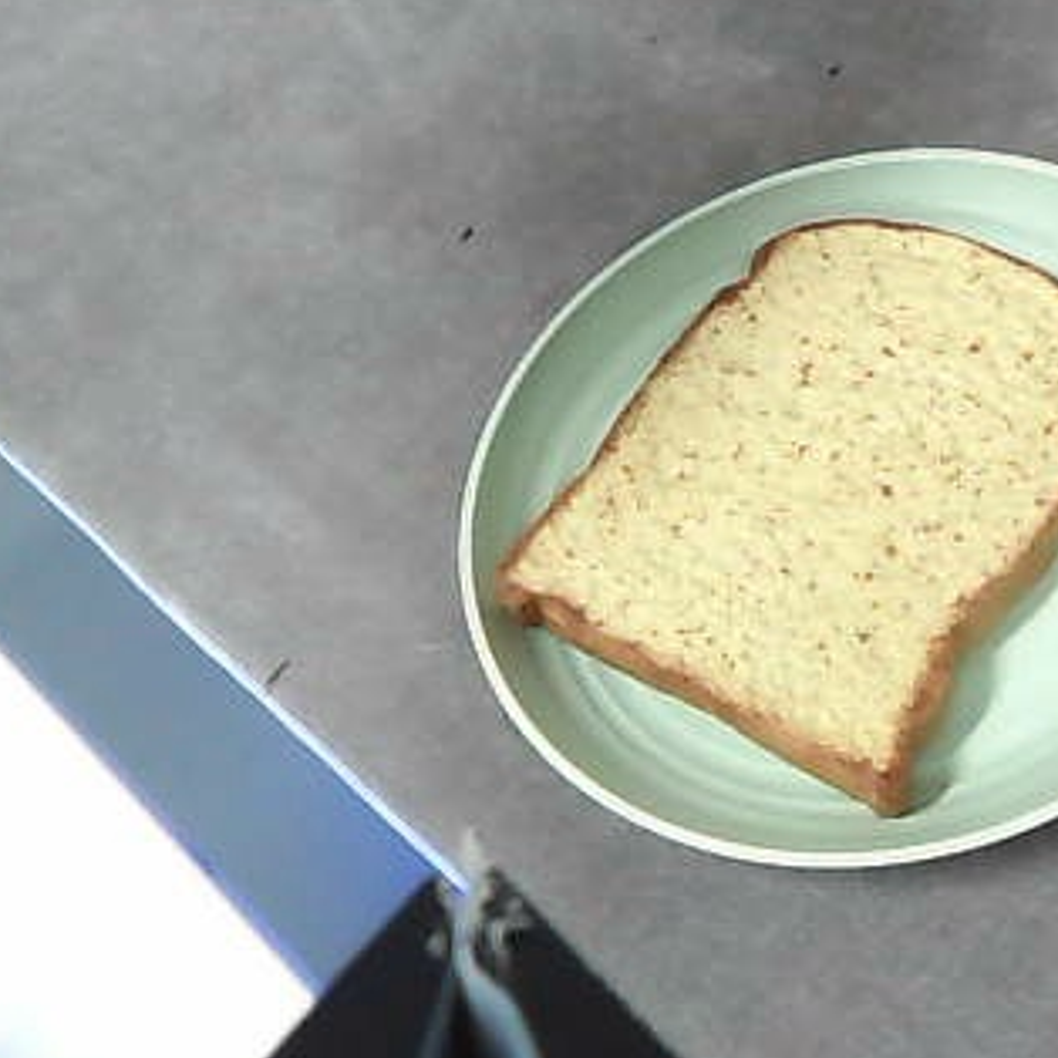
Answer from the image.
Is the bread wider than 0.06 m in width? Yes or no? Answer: Yes.
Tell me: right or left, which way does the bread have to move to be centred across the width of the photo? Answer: Left.
